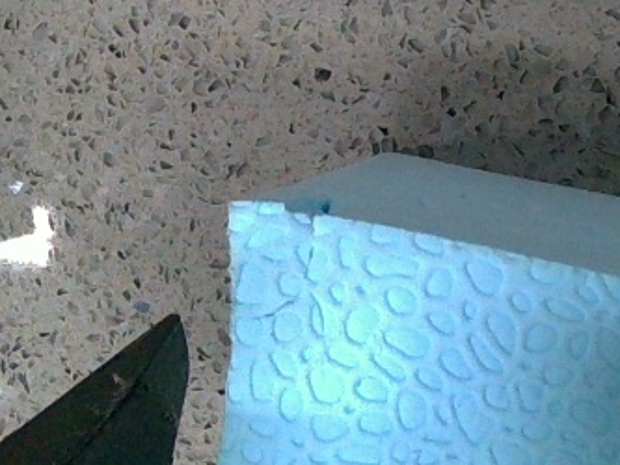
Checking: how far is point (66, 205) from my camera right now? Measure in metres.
Roughly 0.161 metres.

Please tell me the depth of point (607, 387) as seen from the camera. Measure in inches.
Roughly 2.7 inches.

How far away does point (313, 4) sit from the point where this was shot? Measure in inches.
Roughly 5.2 inches.

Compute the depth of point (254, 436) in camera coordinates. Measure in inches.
Roughly 3.2 inches.

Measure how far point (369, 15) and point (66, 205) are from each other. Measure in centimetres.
Roughly 7.5 centimetres.

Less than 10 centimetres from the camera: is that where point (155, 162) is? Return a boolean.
False

